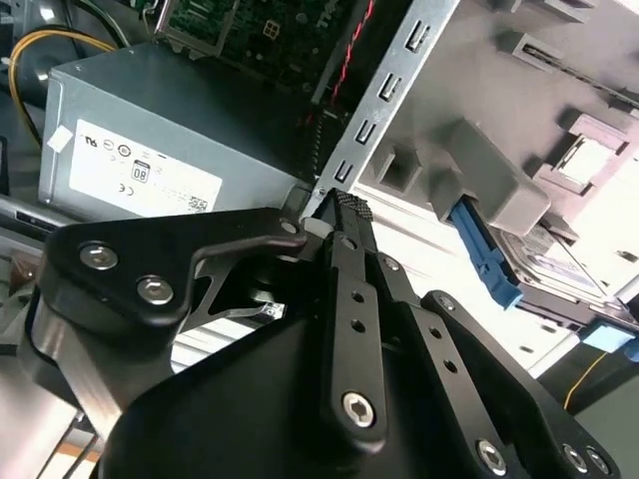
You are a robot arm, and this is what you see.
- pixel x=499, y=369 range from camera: 9.6 cm
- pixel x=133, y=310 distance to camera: 6.6 cm
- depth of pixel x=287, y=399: 6.8 cm
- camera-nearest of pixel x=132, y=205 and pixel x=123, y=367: Pixel x=123, y=367
